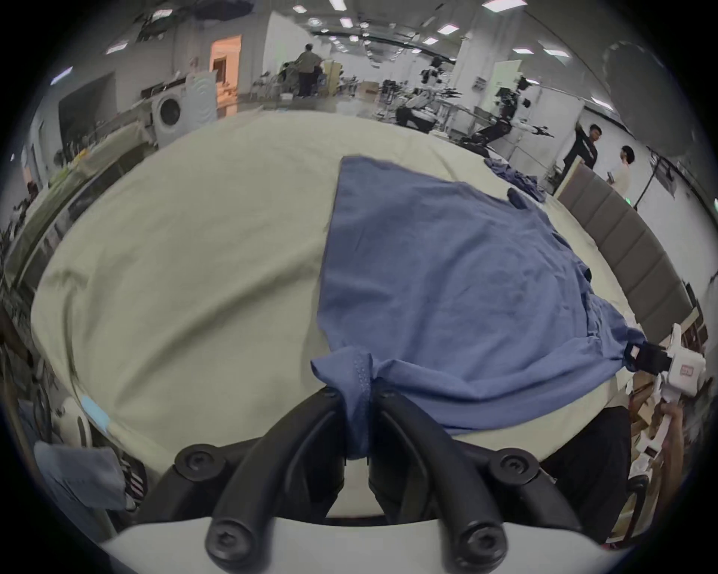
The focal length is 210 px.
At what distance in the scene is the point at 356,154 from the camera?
402mm

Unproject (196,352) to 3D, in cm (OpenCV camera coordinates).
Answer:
(-12.2, 4.9, 12.4)

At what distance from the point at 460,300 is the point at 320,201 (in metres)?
0.207

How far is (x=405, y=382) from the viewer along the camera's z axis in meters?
0.129

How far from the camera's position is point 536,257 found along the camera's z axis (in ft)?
0.989

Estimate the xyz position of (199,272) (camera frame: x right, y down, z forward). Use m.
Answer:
(-0.150, -0.015, 0.164)

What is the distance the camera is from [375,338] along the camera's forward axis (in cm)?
16.3

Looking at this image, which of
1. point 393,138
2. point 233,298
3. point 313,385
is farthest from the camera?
point 393,138

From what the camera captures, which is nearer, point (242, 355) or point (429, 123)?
point (242, 355)

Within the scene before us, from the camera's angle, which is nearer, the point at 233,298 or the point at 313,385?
the point at 313,385

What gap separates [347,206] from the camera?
0.843 ft

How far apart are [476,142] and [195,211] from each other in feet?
9.694

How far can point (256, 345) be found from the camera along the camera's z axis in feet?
0.460

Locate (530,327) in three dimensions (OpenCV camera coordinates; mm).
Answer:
(205, 47, 198)

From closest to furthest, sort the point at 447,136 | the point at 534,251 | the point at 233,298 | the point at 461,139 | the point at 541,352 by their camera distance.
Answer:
the point at 233,298 → the point at 541,352 → the point at 534,251 → the point at 461,139 → the point at 447,136

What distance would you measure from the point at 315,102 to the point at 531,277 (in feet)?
18.342

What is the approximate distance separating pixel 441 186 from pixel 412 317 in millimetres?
288

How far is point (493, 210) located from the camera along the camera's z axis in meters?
0.369

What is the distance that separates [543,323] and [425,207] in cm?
23.5

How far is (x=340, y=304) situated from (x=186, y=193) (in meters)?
0.303

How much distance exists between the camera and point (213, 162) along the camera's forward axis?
306mm

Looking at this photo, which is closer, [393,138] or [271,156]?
[271,156]

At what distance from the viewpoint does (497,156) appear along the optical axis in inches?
76.52
